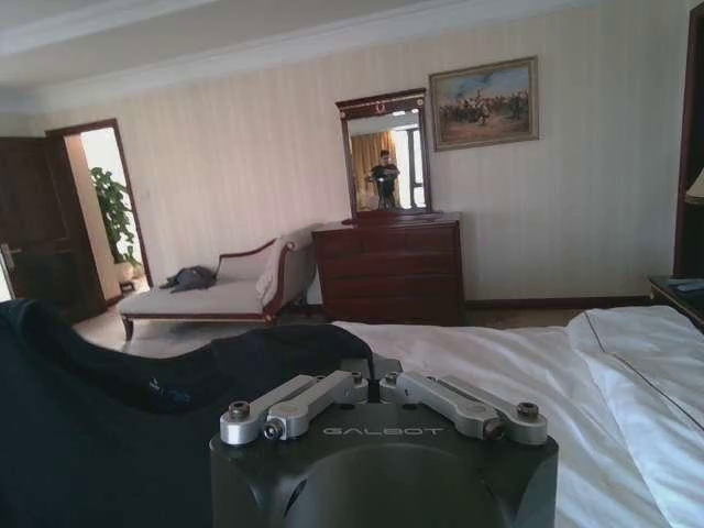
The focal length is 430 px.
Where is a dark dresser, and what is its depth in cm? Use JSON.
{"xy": [385, 271], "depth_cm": 339.8}
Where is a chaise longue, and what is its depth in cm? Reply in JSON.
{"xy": [219, 290], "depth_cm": 388.3}
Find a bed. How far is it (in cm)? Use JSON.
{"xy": [517, 352], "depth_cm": 159.7}
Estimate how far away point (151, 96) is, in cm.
411.3
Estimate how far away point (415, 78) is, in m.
3.436
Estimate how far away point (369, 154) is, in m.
3.639
